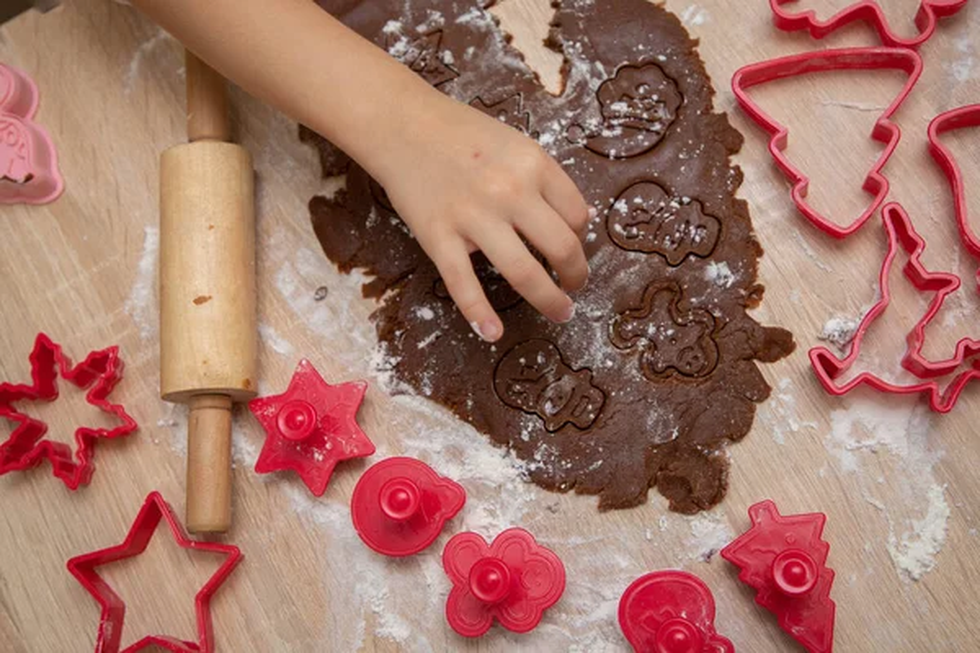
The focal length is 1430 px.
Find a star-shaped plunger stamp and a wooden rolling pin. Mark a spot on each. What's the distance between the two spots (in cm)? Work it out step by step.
Star-shaped plunger stamp: pixel (311, 426), depth ~ 62.6 cm
Wooden rolling pin: pixel (206, 291), depth ~ 64.3 cm
Offset in the image plane ~ 7.7 cm
Depth offset = 64.3 - 62.6 = 1.7 cm
Distance = sqrt(offset in the image plane**2 + depth offset**2) = sqrt(7.7**2 + 1.7**2) = 7.9 cm
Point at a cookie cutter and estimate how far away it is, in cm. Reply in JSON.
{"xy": [915, 337], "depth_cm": 63.2}
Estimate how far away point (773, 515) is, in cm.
62.1
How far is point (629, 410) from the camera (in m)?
0.640
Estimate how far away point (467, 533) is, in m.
0.638
